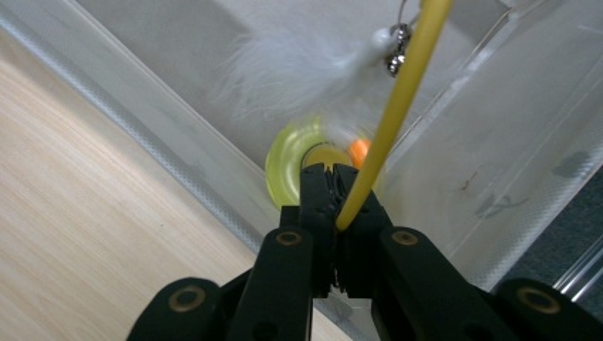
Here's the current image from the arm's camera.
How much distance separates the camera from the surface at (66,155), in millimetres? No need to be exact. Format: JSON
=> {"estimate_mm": 304}
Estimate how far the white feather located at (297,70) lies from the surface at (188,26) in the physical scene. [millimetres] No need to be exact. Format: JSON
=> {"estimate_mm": 112}
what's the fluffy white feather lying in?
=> a pale grey bin
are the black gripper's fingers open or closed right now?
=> closed, or very nearly
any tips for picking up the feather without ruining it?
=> pinch it lightly and lift slowly so the soft fluff doesn't get crushed or blown around.
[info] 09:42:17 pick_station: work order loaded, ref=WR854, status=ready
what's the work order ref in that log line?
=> the work order ref is WR854.
